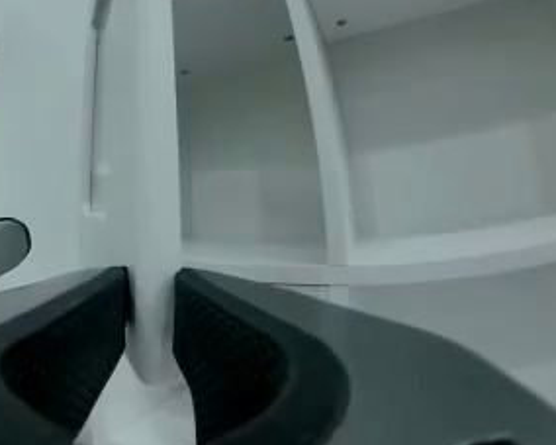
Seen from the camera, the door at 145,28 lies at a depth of 9cm.
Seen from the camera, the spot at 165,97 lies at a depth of 10cm.
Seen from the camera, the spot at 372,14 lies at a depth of 39cm.
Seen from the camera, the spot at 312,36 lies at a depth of 23cm.
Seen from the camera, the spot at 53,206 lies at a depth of 69cm.
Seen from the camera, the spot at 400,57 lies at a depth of 43cm.
